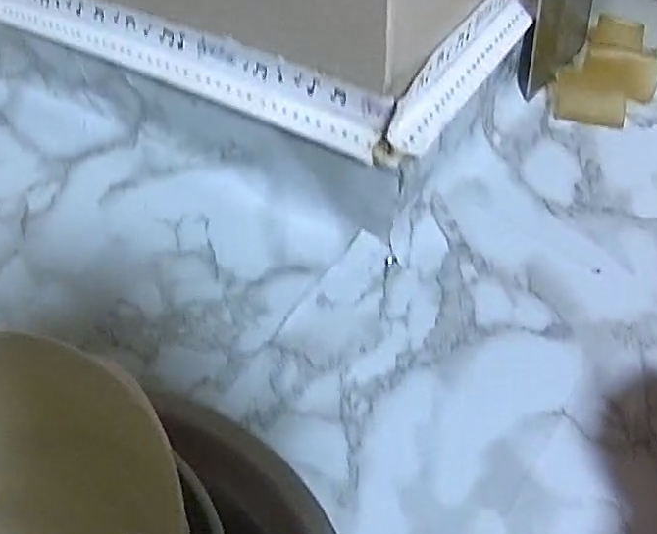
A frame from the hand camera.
depth at the spot at pixel column 609, row 50 (cm) = 42.1
distance from the spot at pixel column 609, row 50 to the spot at pixel column 278, row 217 (cm) = 23.9
which farther the spot at pixel column 536, row 89 or the spot at pixel column 278, row 217 = spot at pixel column 536, row 89
greater camera distance (the spot at pixel column 40, row 528, the spot at pixel column 231, row 310) = spot at pixel column 231, row 310
range to the spot at pixel column 588, row 512 (cm) = 27.8
the spot at pixel column 655, row 309 camera range (cm) = 34.1
